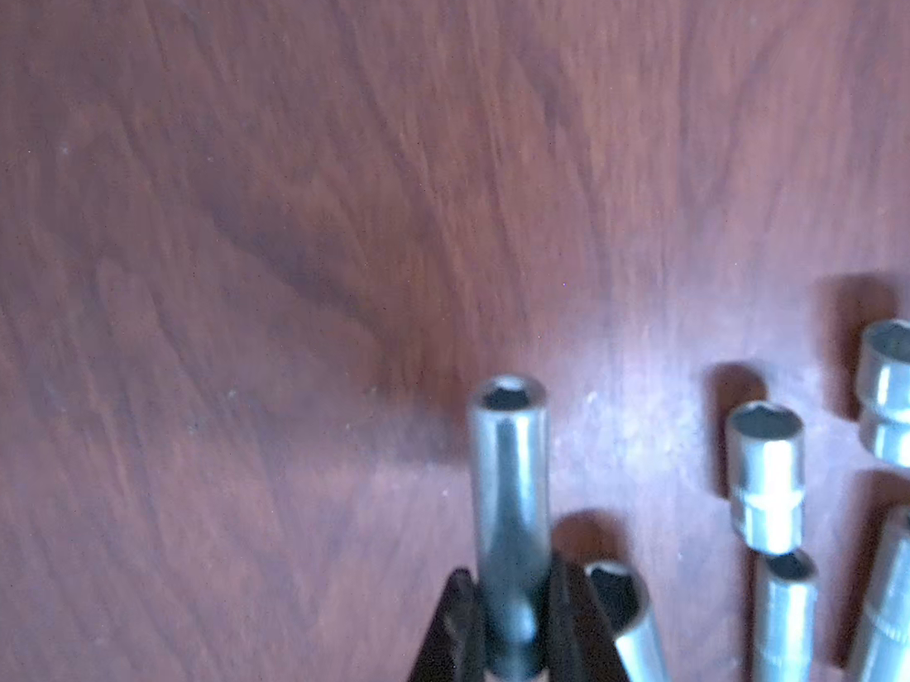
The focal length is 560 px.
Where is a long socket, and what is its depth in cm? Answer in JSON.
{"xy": [511, 398], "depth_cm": 8.2}
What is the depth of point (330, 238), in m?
0.102
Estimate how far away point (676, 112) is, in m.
0.099
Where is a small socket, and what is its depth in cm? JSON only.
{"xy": [759, 426], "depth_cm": 11.0}
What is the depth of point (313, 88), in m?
0.094
